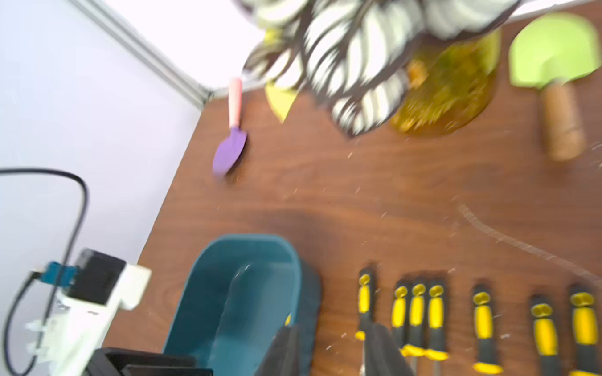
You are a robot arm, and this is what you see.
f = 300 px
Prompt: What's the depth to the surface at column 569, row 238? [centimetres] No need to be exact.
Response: 25 centimetres.

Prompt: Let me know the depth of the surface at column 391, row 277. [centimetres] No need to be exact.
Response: 32 centimetres.

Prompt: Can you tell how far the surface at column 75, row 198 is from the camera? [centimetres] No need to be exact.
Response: 56 centimetres.

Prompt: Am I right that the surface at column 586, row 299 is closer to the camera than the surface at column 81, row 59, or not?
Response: Yes.

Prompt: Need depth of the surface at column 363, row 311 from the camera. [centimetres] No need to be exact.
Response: 31 centimetres.

